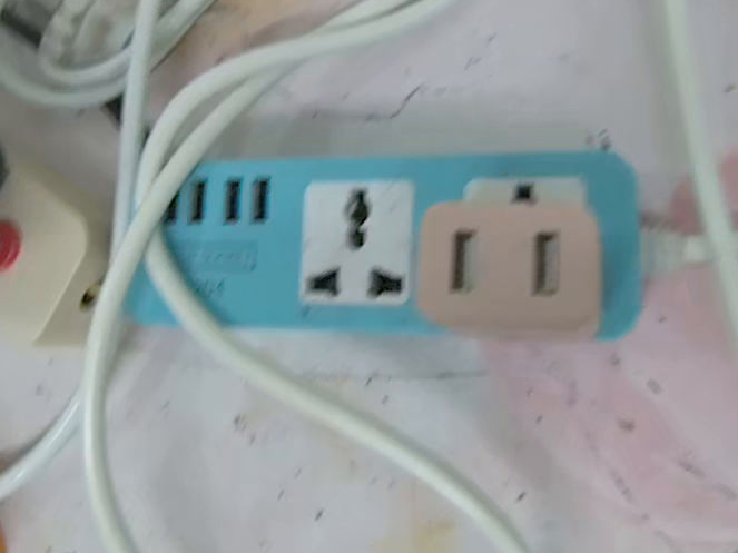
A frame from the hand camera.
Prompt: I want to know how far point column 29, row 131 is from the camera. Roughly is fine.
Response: Approximately 12 in.

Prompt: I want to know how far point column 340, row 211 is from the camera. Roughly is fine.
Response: Approximately 9 in.

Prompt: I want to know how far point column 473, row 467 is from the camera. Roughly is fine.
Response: Approximately 9 in.

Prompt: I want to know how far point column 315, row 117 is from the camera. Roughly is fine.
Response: Approximately 10 in.

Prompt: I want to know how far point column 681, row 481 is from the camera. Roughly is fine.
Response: Approximately 9 in.

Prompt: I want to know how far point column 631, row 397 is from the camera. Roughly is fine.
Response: Approximately 9 in.

